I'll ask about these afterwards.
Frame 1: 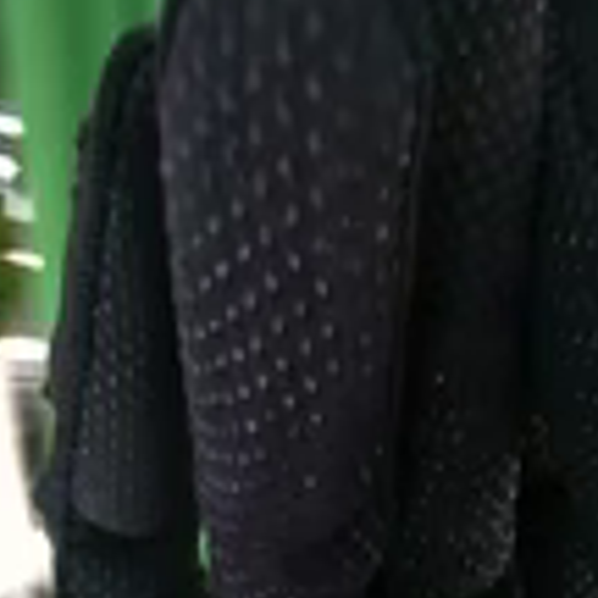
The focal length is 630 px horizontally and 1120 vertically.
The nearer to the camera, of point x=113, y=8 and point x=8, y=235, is point x=113, y=8.
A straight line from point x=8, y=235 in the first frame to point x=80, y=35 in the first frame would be 1.8 m long.
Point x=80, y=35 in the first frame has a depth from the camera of 1.2 m.
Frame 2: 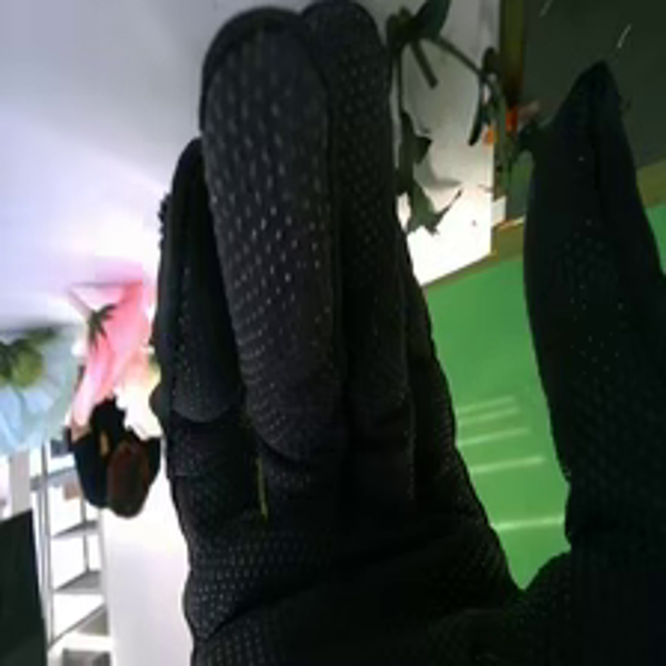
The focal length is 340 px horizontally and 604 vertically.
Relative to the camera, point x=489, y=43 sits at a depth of 0.1 m.
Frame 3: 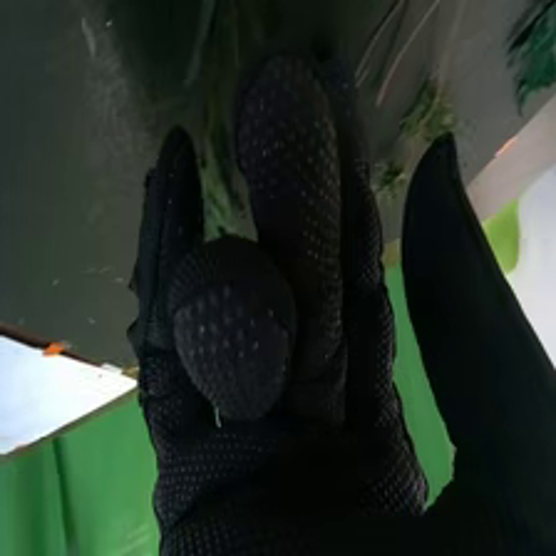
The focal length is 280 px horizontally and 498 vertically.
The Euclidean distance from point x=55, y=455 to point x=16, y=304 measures 1.3 m.
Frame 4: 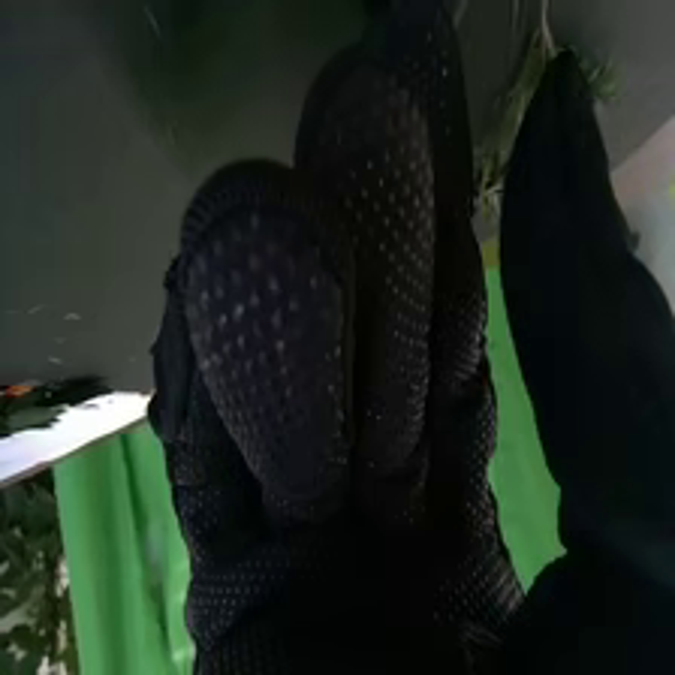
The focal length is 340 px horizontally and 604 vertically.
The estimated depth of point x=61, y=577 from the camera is 2.5 m.
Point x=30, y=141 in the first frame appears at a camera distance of 1.2 m.
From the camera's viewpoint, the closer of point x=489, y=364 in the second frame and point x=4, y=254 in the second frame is point x=4, y=254 in the second frame.
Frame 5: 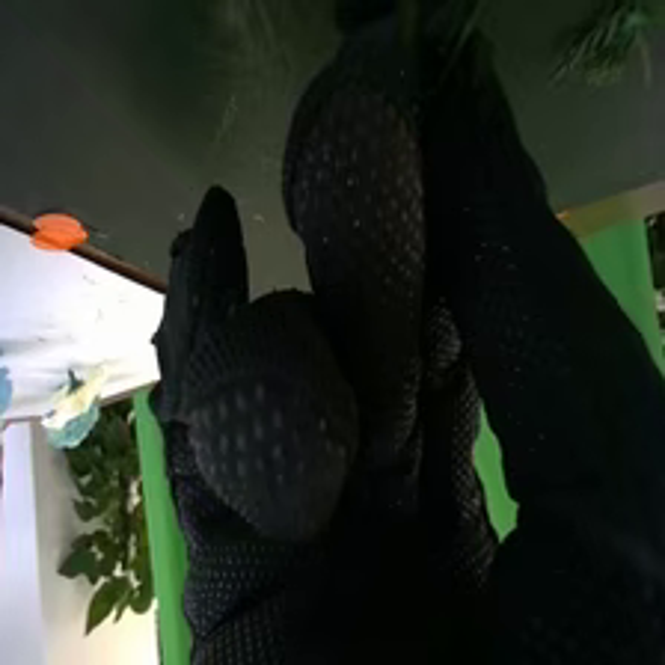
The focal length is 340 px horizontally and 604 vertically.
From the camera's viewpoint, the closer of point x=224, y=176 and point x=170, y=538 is point x=224, y=176.
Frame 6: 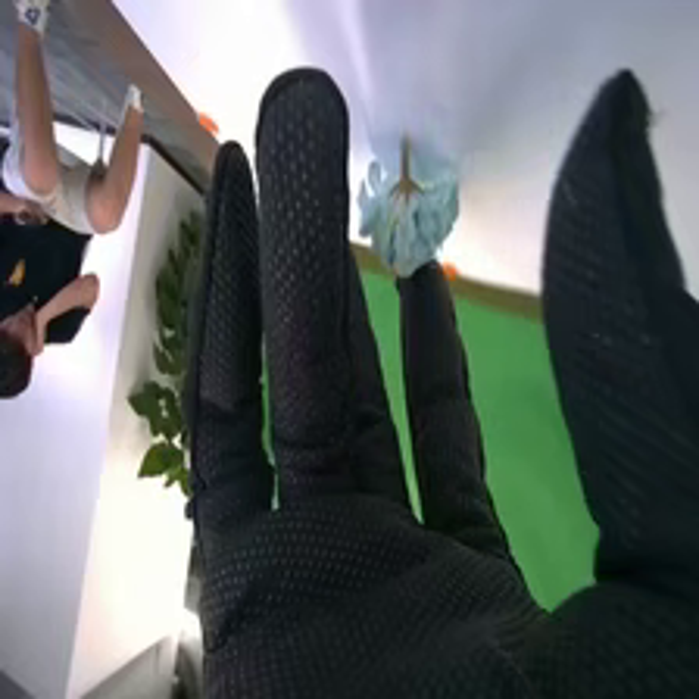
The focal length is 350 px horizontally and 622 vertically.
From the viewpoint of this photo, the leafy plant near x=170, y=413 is 2.8 m away.
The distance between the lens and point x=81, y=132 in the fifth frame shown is 0.1 m.
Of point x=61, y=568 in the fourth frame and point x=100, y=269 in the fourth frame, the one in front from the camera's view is point x=100, y=269 in the fourth frame.
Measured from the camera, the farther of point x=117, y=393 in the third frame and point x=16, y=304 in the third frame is point x=117, y=393 in the third frame.
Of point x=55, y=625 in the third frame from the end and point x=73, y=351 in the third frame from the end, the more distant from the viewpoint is point x=55, y=625 in the third frame from the end.
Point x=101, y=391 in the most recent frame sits 2.5 m from the camera.
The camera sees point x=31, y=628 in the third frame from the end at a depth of 2.4 m.
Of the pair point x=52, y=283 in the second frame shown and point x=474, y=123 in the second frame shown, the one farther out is point x=52, y=283 in the second frame shown.
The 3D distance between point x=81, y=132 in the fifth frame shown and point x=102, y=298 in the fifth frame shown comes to 0.1 m.
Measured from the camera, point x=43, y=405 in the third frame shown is 0.3 m away.
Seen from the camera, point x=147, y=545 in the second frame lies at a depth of 3.0 m.
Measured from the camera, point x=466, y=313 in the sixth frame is 1.1 m away.
